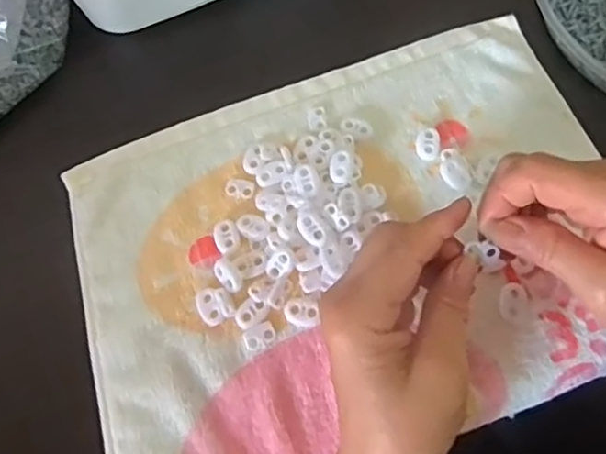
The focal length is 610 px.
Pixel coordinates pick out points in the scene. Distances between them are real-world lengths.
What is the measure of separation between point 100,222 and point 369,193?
0.574 feet

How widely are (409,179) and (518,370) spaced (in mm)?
126

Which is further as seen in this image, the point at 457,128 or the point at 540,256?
the point at 457,128

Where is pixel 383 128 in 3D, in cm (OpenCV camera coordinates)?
(5.5, -6.8, 41.0)

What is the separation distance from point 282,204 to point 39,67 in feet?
0.704

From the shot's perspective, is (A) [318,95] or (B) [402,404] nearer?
(B) [402,404]

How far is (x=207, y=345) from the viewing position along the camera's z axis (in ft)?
1.245

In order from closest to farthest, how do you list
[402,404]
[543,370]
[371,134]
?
[402,404]
[543,370]
[371,134]

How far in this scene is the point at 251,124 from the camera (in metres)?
0.419

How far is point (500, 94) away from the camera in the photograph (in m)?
0.410

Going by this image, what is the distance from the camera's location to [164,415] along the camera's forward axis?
14.49 inches

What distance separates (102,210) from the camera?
0.407 meters

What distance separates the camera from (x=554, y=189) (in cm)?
27.7

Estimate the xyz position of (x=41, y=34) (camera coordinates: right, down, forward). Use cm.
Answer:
(-19.1, -14.2, 43.2)

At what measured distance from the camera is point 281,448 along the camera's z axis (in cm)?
35.9

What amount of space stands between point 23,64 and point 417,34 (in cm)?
30.7

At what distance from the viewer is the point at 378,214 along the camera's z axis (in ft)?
1.273

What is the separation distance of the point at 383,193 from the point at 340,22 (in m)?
0.186

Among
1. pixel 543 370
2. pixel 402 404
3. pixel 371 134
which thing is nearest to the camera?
pixel 402 404

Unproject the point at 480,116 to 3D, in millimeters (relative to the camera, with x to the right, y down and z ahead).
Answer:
(121, -77, 409)

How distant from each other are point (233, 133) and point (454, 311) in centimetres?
19.8

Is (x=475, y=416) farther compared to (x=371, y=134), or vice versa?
(x=371, y=134)

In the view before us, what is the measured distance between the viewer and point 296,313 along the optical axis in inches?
14.82
